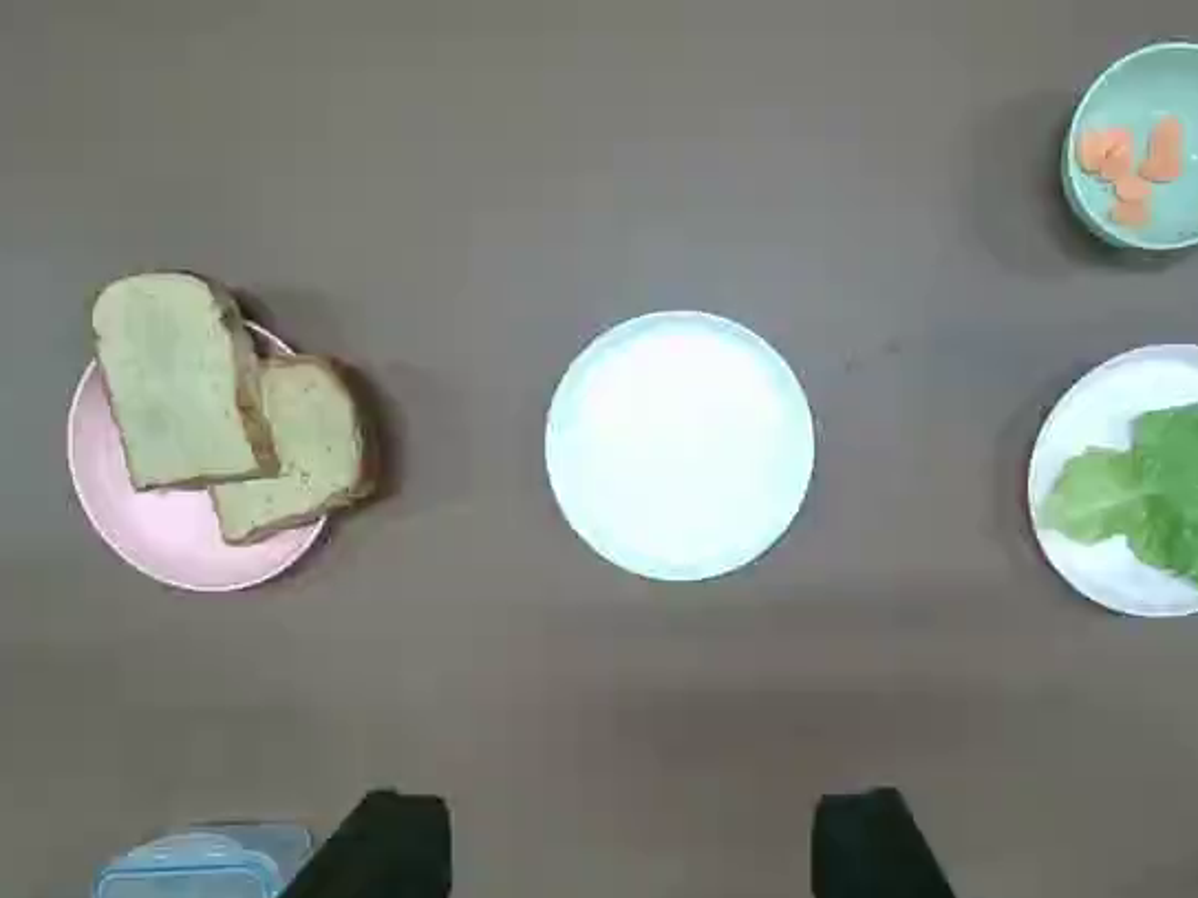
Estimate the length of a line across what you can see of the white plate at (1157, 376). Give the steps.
Actual span ≈ 18.5 cm
Opposite edges: (1168, 345), (1168, 616)
Span in pixels = 616 - 345 = 271 px
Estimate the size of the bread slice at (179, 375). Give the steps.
Actual span ≈ 14.2 cm
Opposite edges: (160, 275), (202, 487)
Span in pixels = √((202 - 160)² + (487 - 275)²) = 216 px
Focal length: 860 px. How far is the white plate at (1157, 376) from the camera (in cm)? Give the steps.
Distance from the camera = focal length × actual span / span in pixels = 860 × 18.5 / 271 = 58.7 cm
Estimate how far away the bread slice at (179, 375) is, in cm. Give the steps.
Distance from the camera = focal length × actual span / span in pixels = 860 × 14.2 / 216 = 56.5 cm
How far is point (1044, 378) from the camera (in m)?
0.586
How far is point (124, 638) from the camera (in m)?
0.650
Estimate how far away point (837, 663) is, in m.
0.619
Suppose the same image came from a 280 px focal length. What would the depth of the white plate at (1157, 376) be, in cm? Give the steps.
Distance from the camera = focal length × actual span / span in pixels = 280 × 18.5 / 271 = 19.1 cm
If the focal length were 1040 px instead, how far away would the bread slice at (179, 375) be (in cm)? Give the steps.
Distance from the camera = focal length × actual span / span in pixels = 1040 × 14.2 / 216 = 68.4 cm
